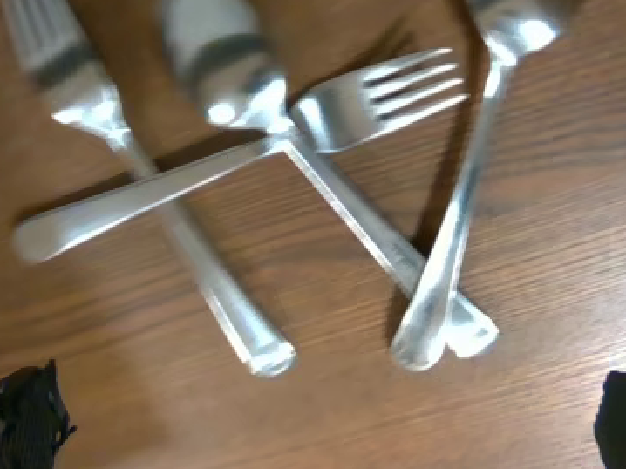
Q1. Side of the fork located at <361, 105> with respect to the end effector: left or right?
A1. Right.

Q2. what is distance of the fork located at <361, 105> to the camera
A2. 215mm.

Q3. Does the robot need to move its hand up or down, as its camera sees things, to point at the fork located at <361, 105>?
A3. Up.

